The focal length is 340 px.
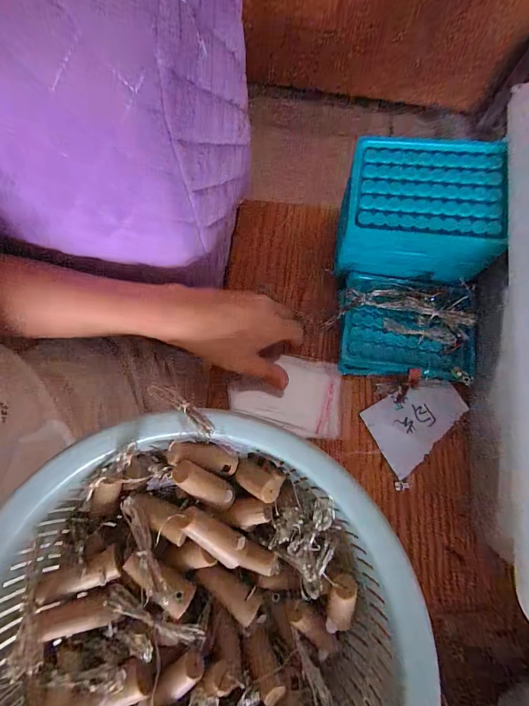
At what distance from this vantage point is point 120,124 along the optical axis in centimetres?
17.7

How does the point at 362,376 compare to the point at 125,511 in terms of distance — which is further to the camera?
the point at 362,376

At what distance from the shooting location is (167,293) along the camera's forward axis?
27.2 cm

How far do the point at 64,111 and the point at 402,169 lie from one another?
0.25 metres

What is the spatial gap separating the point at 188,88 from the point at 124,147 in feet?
0.18

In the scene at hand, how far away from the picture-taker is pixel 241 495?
253 millimetres

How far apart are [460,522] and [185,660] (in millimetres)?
252

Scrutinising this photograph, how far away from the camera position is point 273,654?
0.811ft

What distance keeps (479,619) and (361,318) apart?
0.913 ft

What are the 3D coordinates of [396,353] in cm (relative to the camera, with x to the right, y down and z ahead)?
(13.1, 0.1, 33.4)

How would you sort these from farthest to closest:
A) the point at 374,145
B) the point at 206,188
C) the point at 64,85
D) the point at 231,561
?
1. the point at 374,145
2. the point at 206,188
3. the point at 231,561
4. the point at 64,85

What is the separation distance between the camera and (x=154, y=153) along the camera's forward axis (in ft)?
0.65

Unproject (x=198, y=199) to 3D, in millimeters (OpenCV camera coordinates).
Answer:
(-49, -116, 255)

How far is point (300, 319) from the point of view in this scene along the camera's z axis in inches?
13.13

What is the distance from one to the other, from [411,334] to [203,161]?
0.24m

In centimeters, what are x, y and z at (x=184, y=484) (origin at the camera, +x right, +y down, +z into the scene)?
(-5.0, 8.3, 21.3)

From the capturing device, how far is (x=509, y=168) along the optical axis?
0.28m

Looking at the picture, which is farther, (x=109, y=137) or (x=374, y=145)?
(x=374, y=145)

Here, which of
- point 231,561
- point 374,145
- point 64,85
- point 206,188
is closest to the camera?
point 64,85

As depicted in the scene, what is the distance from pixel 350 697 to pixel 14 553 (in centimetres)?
24.7

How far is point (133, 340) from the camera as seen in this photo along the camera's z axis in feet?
1.20

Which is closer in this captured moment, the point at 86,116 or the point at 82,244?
the point at 86,116

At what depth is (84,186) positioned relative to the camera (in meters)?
0.22
